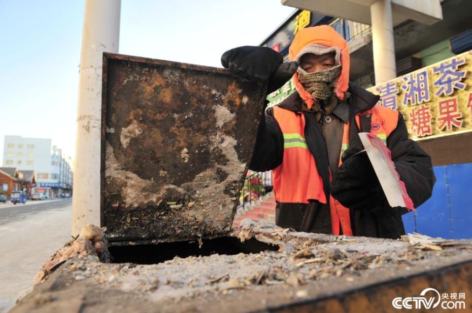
Input: please estimate depth for the sanitation worker near [328, 141]
Answer in a sentence.
Output: It's about 48.3 inches away.
Input: hey which is further back, the gray knitted face mask near [321, 82] or the black glove near [259, 65]
Answer in a sentence.
Output: My answer is the gray knitted face mask.
Input: Is point [154, 203] nearer the camera than point [367, 227], or is it the reverse? Answer in a sentence.
Output: Point [154, 203] is the nearer one.
Input: Camera distance of the rusty metal lid near [173, 147]? Tell me briefly.
Output: Close to 36.6 inches.
Input: For this image, determine the depth of point [232, 65]. Answer in a sentence.
Output: It's 34.9 inches away.
